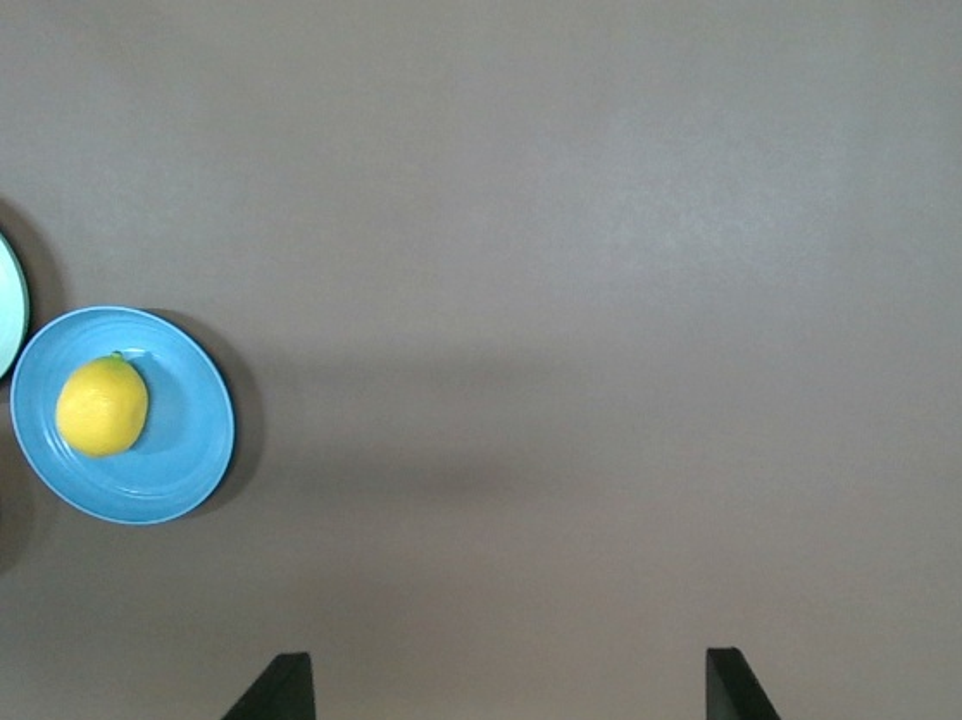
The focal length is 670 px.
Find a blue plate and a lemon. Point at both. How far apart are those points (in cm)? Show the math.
Blue plate: pixel (187, 452), depth ≈ 59.9 cm
Lemon: pixel (102, 405), depth ≈ 54.5 cm
Offset in the image plane ≈ 5.8 cm
Depth offset = 59.9 − 54.5 = 5.4 cm
Distance = √(offset in the image plane² + depth offset²) = √(5.8² + 5.4²) = 7.9 cm
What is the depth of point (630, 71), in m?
0.54
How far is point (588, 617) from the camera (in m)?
0.64
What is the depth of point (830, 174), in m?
0.55
